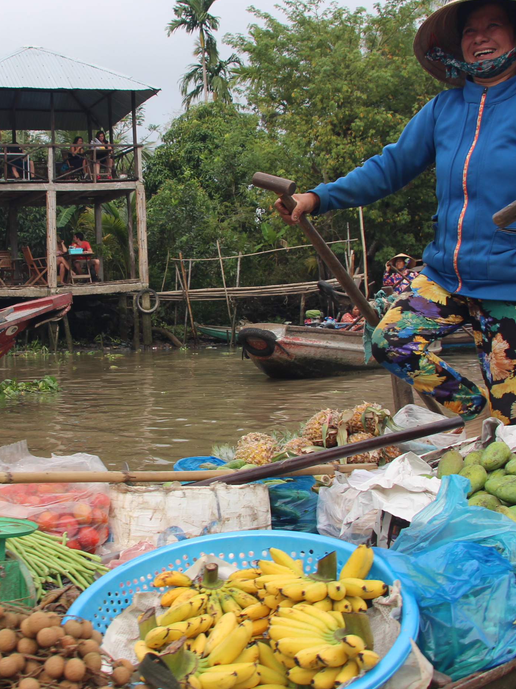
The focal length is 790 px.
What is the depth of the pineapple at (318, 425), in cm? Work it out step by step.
Endpoints: (301, 429), (338, 429)
True span: about 18.4 cm
Apparent span = 338 - 301 = 37 px
Depth = focal length * true span / apparent span = 790 * 18.4 / 37 = 392.9 cm
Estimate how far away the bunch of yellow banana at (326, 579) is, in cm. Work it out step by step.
Endpoints: (256, 586), (384, 583)
True span: about 29.4 cm
Apparent span = sqrt((384 - 256)^2 + (586 - 583)^2) = 128 px
Depth = focal length * true span / apparent span = 790 * 29.4 / 128 = 181.5 cm
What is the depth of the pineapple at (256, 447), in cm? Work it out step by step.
Endpoints: (236, 449), (277, 449)
True span: about 19.3 cm
Apparent span = 277 - 236 = 41 px
Depth = focal length * true span / apparent span = 790 * 19.3 / 41 = 371.9 cm
